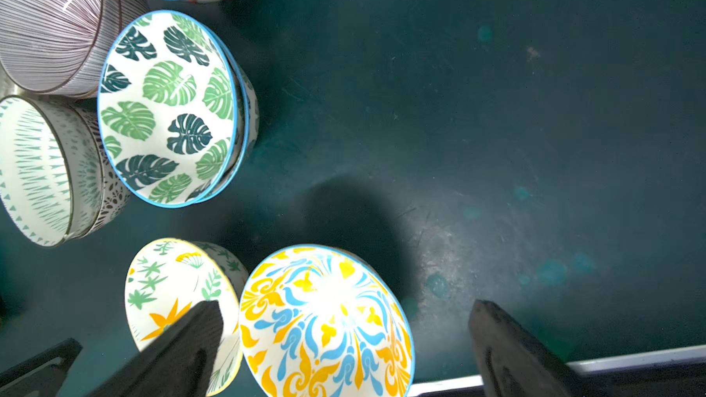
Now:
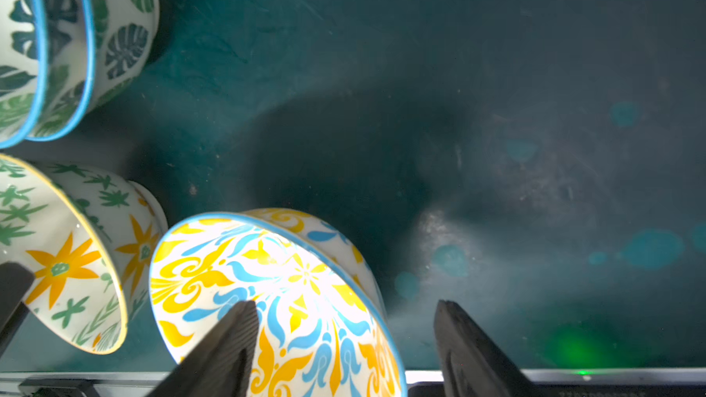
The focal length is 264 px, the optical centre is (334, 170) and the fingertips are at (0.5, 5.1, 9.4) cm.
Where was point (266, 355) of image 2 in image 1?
[305, 363]
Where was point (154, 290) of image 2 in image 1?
[245, 300]
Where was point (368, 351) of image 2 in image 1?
[384, 353]
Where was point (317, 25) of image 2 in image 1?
[351, 139]
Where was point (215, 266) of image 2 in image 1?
[277, 289]
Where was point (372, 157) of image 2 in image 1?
[384, 216]
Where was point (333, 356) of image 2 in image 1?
[355, 363]
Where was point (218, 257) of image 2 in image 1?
[280, 282]
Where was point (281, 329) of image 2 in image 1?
[315, 344]
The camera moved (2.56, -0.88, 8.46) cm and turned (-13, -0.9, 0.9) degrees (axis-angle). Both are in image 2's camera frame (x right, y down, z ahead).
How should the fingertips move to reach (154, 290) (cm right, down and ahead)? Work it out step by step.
Match in image 1: (245, 300)
Lens distortion: small
With the camera's turn undone = (245, 300) rotated by (13, 0.9, -0.9) degrees = (258, 233)
Shift in x = 258 - 154 = 104 px
Pixels from centre = 258 - 334 = -76 px
Depth = (focal length × move right - pixels from centre × move ahead) / shift = (264 × 2.56 - (-76) × 8.46) / 104 = (675.84 - (-642.96)) / 104 = 1318.8 / 104 = 12.7 cm
Right of the camera ≈ -8.7 cm
Down from the camera ≈ 5.4 cm
From the fingertips = (right, down, depth) - fingertips = (-8.7, 5.4, 12.7) - (0.5, 5.1, 9.4) = (-9.2, 0.3, 3.3) cm
Is that point where the fingertips would close? no
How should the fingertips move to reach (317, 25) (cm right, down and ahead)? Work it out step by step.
Match in image 1: (351, 139)
Lens distortion: small, but non-square pixels can throw off triangulation
Estimated depth ≈ 12.5 cm
Right of the camera ≈ -0.8 cm
Down from the camera ≈ -6.4 cm
From the fingertips = (right, down, depth) - fingertips = (-0.8, -6.4, 12.5) - (0.5, 5.1, 9.4) = (-1.3, -11.5, 3.1) cm
Is that point where the fingertips would close? no
